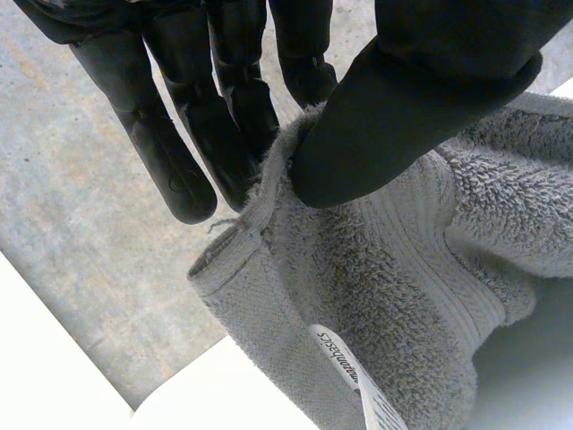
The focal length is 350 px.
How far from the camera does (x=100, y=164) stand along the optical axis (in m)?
0.63

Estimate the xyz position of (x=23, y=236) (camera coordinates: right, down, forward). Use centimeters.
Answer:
(-46.2, 3.3, 61.1)

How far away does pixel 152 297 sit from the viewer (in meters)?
0.66

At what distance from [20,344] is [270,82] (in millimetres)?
597

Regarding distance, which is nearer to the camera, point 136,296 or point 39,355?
point 39,355

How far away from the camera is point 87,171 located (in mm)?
624

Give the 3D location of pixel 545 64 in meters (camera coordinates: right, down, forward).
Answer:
(0.593, -0.354, 0.800)

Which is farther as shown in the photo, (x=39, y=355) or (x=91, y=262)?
(x=91, y=262)

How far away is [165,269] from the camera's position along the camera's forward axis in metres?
0.66

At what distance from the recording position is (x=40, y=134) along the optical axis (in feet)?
1.99

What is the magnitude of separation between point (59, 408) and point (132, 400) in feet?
0.60

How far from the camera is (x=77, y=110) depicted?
61.7 centimetres

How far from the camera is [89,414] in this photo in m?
0.54

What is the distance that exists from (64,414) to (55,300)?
21.4 centimetres

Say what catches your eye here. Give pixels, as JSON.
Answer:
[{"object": "white label", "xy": [349, 372]}]

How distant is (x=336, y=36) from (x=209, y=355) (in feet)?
2.18

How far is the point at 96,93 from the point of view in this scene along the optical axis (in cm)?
62.2
